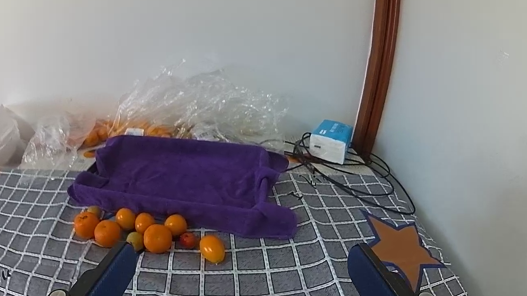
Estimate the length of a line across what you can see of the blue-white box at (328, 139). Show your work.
True span ≈ 9.4 cm
Opposite edges: (310, 134), (349, 146)
Apparent span = sqrt((349 - 310)^2 + (146 - 134)^2) = 41 px
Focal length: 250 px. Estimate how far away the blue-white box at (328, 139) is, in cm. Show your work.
Distance from the camera = focal length * true span / apparent span = 250 * 9.4 / 41 = 57.3 cm
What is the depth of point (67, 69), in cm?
53.6
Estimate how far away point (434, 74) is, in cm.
40.0
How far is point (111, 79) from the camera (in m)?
0.575
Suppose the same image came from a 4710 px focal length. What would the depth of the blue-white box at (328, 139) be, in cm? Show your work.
Distance from the camera = focal length * true span / apparent span = 4710 * 9.4 / 41 = 1079.9 cm
